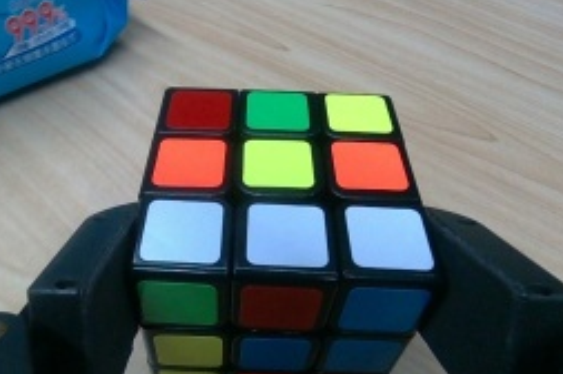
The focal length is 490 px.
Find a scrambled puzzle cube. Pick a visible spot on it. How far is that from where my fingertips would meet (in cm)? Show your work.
Where the fingertips would meet: pixel (266, 248), depth ≈ 11.2 cm
Scrambled puzzle cube: pixel (285, 266), depth ≈ 7.8 cm
Ahead = object depth - fingertip depth = 7.8 - 11.2 = -3.4 cm
Right of the fingertips ≈ 0.0 cm
Down from the fingertips ≈ 0.1 cm
Total distance = √(ahead² + right² + down²) = √((-3.4)² + 0.0² + 0.1²) = 3.4 cm
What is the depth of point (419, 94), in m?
0.21
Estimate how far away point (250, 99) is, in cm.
11.0
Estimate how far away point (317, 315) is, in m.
0.08
